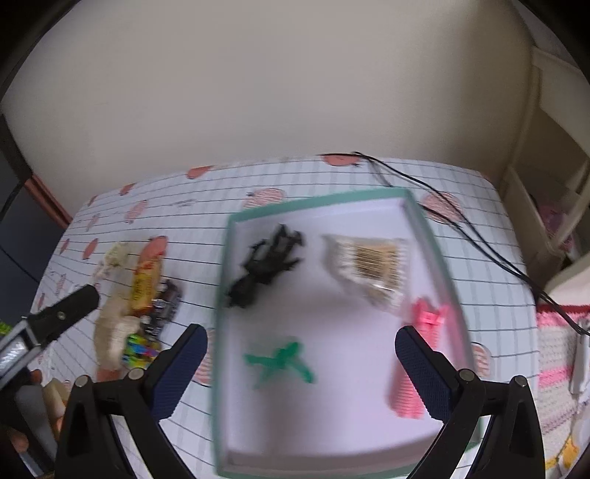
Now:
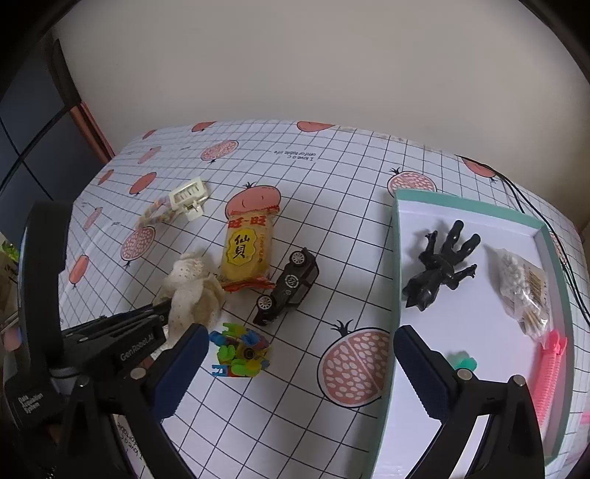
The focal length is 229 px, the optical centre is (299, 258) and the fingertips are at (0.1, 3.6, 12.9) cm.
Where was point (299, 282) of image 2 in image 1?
[166, 303]
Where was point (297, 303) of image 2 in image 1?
[167, 317]
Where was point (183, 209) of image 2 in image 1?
[112, 266]
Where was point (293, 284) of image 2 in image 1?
[161, 305]
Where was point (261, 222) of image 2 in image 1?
[149, 267]
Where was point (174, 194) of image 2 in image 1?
[105, 257]
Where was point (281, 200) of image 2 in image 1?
[168, 245]
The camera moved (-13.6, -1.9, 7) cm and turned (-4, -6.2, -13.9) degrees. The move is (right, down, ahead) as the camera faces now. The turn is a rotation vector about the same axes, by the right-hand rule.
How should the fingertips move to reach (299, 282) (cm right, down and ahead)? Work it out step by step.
Same point in image 1: (166, 303)
Lens distortion: too large to triangulate
Depth by eye ≈ 17.3 cm
Right of the camera = (x - centre x) * depth / focal length = (299 - 299) * 17.3 / 229 = 0.0 cm
Down from the camera = (y - centre y) * depth / focal length = (282 - 258) * 17.3 / 229 = 1.8 cm
Offset = (right, down, depth) - fingertips = (0.0, 1.8, 17.3) - (0.1, 3.6, 12.9) = (-0.1, -1.8, 4.4) cm
Would the fingertips close on that exact spot? no
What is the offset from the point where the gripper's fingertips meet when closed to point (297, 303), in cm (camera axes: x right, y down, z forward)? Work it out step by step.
Same point in image 1: (167, 317)
Lens distortion: too large to triangulate
Depth by eye ≈ 17.3 cm
Right of the camera = (x - centre x) * depth / focal length = (297 - 299) * 17.3 / 229 = -0.2 cm
Down from the camera = (y - centre y) * depth / focal length = (303 - 258) * 17.3 / 229 = 3.4 cm
Offset = (right, down, depth) - fingertips = (-0.2, 3.4, 17.3) - (0.1, 3.6, 12.9) = (-0.3, -0.2, 4.4) cm
Would the fingertips close on that exact spot? no
